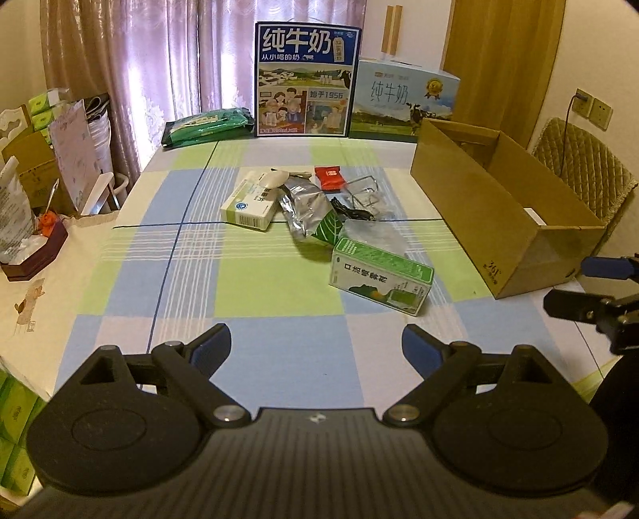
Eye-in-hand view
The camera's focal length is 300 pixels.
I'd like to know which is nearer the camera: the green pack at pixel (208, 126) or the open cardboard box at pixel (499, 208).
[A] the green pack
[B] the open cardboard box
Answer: B
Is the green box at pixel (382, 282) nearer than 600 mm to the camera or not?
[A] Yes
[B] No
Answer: A
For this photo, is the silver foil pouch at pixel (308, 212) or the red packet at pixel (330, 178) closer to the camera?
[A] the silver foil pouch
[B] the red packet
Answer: A
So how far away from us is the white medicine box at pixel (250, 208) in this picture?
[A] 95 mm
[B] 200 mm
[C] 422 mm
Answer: C
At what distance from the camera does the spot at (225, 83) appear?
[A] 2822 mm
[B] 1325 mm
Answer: B
